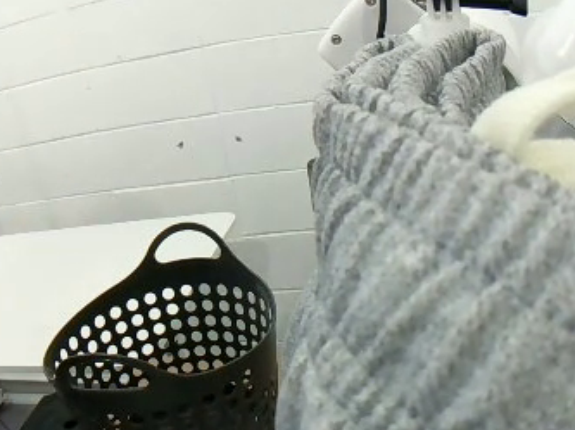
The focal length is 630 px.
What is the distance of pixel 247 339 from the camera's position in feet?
2.28

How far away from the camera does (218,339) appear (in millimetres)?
737

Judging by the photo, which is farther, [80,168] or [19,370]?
[80,168]

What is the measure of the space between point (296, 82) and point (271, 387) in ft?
3.84

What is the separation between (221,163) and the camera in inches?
68.74

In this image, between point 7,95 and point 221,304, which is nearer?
point 221,304

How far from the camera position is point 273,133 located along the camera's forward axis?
1.70 m

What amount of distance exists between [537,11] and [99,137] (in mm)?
1270

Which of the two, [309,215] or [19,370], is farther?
[309,215]

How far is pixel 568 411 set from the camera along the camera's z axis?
2.40 inches

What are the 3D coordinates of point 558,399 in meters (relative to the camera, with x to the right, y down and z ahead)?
(0.030, 0.019, 0.061)

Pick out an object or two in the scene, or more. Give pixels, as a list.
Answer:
- gathered waistband (396, 97)

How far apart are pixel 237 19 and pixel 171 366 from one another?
1119 mm

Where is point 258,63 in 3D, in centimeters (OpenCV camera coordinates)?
(-7.7, -40.9, 164.3)

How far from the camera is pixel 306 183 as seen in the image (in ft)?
5.70

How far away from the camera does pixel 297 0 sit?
157.6 centimetres

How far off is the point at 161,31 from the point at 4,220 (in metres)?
0.83

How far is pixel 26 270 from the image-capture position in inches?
50.15
